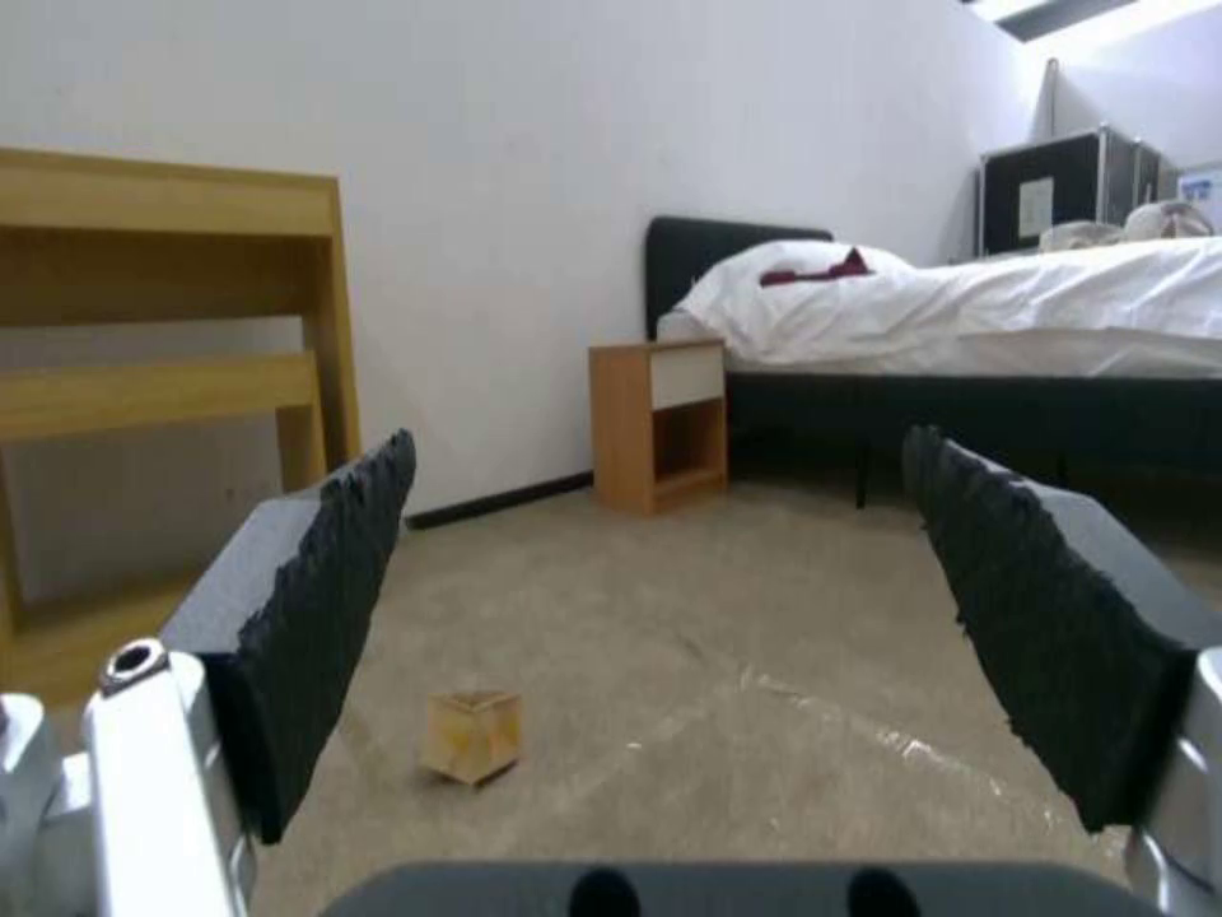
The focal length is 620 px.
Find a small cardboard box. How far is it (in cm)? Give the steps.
Location: (472, 730)
Opposite edges: (425, 738), (519, 738)
Size in the image = 519 − 425 = 94 px
True size ≈ 13.9 cm
Depth = focal length × true size / size in the image = 620 × 13.9 / 94 = 91.7 cm
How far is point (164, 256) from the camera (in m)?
1.491
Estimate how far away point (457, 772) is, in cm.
90.2
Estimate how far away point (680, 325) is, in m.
2.486
